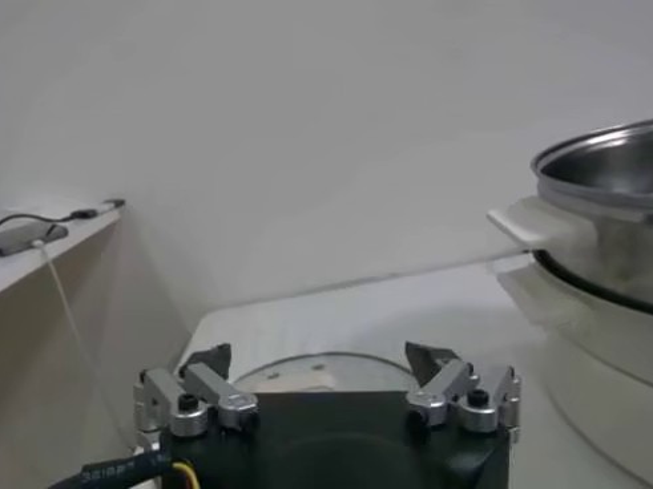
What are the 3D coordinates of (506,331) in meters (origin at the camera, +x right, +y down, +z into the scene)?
(0.216, 0.106, 0.542)

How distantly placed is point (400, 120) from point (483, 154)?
0.140 metres

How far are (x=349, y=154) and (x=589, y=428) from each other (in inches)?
18.51

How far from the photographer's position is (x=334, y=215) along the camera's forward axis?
718mm

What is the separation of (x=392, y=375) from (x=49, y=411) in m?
0.737

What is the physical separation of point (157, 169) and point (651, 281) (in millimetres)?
644

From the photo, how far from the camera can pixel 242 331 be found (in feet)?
2.145

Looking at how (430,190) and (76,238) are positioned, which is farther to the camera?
(430,190)

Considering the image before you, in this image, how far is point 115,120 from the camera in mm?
666

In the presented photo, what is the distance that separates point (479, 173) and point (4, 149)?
769 millimetres

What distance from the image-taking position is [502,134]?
682 millimetres

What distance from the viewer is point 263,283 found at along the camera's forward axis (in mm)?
755

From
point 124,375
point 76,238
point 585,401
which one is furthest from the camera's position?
point 124,375

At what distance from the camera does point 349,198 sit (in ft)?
2.328

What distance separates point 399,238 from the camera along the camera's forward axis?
0.733 m

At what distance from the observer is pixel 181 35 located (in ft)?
2.063

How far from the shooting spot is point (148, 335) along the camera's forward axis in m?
0.785

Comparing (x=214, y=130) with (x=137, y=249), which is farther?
(x=137, y=249)

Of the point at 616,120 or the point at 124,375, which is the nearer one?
the point at 616,120

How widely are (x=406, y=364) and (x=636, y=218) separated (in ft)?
1.003

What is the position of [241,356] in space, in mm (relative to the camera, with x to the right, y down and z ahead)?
(-118, 154, 592)

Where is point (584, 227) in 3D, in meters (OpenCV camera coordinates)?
(0.168, -0.011, 0.295)

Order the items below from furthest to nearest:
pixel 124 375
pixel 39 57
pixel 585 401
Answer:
pixel 124 375
pixel 39 57
pixel 585 401
